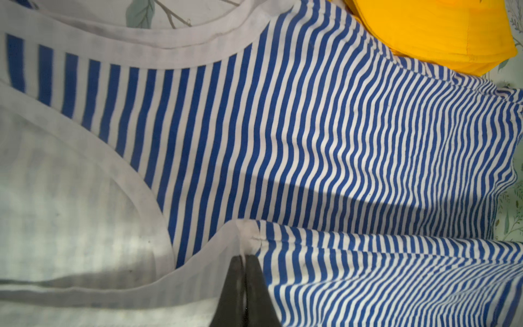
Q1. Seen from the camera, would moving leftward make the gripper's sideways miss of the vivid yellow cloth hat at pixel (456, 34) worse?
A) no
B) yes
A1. B

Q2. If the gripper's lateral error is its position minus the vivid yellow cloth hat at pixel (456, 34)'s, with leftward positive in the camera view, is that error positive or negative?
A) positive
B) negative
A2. A

